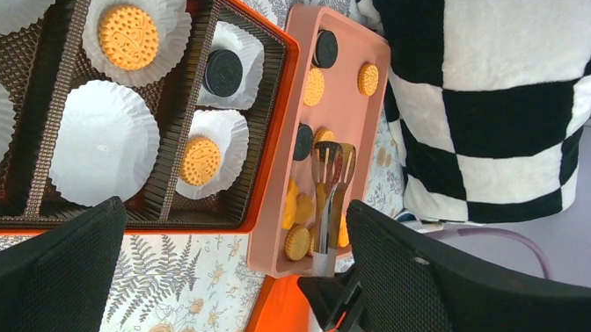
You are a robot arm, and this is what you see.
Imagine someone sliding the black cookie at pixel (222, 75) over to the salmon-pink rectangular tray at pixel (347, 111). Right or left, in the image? Right
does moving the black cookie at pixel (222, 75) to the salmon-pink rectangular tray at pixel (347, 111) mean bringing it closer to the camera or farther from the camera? Farther
